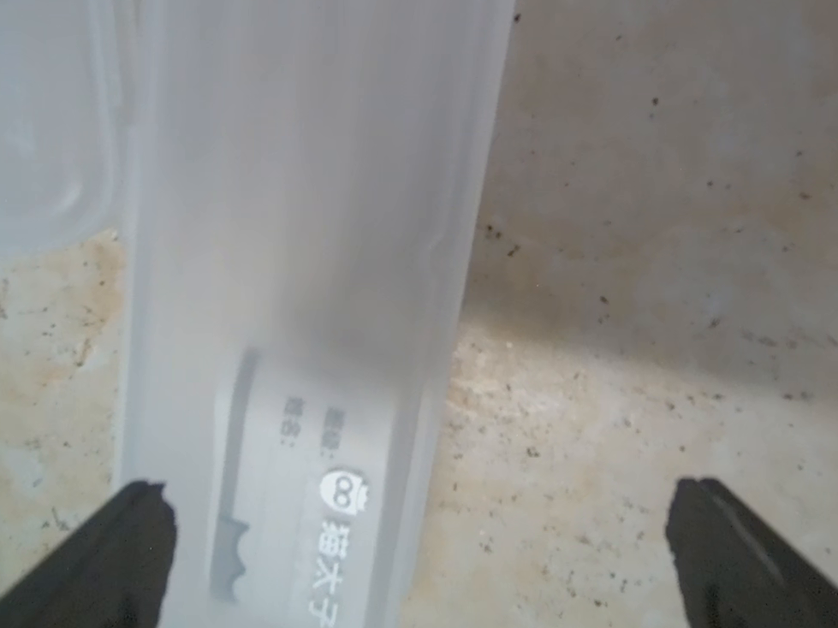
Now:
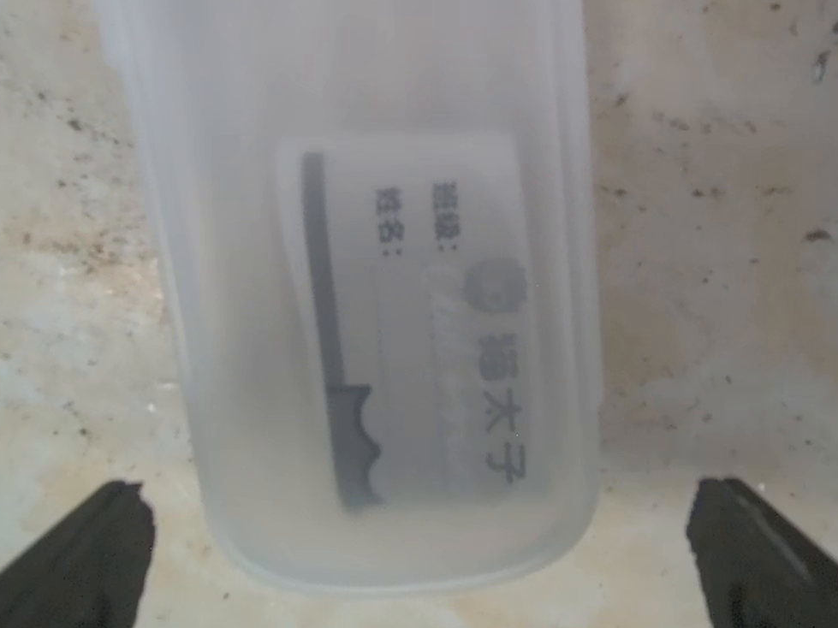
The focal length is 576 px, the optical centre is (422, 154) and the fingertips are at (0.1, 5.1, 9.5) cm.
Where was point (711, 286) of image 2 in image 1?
[806, 472]
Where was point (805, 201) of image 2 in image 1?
out of view
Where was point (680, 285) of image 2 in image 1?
[776, 471]
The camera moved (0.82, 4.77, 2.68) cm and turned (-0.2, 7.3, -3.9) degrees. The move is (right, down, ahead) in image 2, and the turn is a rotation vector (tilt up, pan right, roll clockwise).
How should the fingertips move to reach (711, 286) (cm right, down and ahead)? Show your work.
Match in image 1: (806, 472)
Lens distortion: small, but non-square pixels can throw off triangulation
Depth by eye ≈ 11.3 cm
Right of the camera ≈ 5.7 cm
Down from the camera ≈ 2.4 cm
From the fingertips = (right, down, depth) − fingertips = (5.7, 2.4, 11.3) − (0.1, 5.1, 9.5) = (5.6, -2.7, 1.8) cm
Would closing now pinch that exact spot? no
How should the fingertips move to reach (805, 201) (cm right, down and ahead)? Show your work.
Match in image 1: out of view, so can't triangulate
Depth by eye ≈ 11.0 cm
Right of the camera = (x − centre x) × depth ÷ focal length = (805 − 422) × 11.0 ÷ 576 = 7.3 cm
Down from the camera = (y − centre y) × depth ÷ focal length = (201 − 154) × 11.0 ÷ 576 = 0.9 cm
From the fingertips = (right, down, depth) − fingertips = (7.3, 0.9, 11.0) − (0.1, 5.1, 9.5) = (7.2, -4.2, 1.5) cm
Would closing now pinch that exact spot? no
